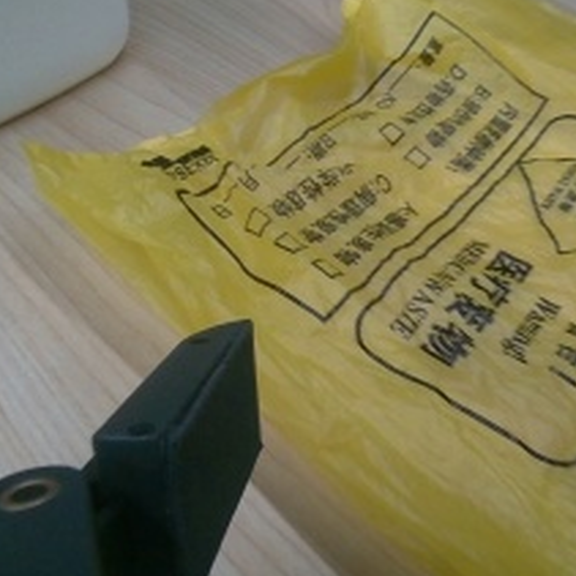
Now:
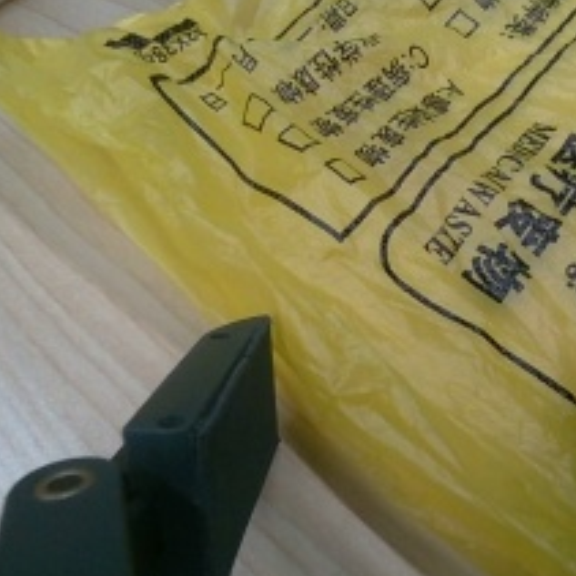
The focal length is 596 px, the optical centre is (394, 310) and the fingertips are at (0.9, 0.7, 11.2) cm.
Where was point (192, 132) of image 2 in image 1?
[207, 234]
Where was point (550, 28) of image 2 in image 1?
[485, 165]
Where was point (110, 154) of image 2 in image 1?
[145, 249]
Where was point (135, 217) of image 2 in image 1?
[164, 300]
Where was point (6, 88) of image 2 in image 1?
[62, 195]
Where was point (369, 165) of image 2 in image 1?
[346, 264]
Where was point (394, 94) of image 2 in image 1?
[364, 212]
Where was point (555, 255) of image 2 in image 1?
[492, 332]
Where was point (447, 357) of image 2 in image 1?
[408, 410]
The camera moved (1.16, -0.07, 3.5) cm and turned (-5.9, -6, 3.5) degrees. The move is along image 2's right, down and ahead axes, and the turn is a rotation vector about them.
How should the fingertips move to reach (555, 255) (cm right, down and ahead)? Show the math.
Match in image 1: (492, 332)
Lens distortion: small, but the shift is too small to rely on once the turn is undone
Estimated depth ≈ 10.5 cm
Right of the camera = (x − centre x) × depth ÷ focal length = (555 − 394) × 10.5 ÷ 596 = 2.8 cm
Down from the camera = (y − centre y) × depth ÷ focal length = (255 − 310) × 10.5 ÷ 596 = -1.0 cm
From the fingertips = (right, down, depth) − fingertips = (2.8, -1.0, 10.5) − (0.9, 0.7, 11.2) = (1.9, -1.7, -0.7) cm
Between the fingers? maybe
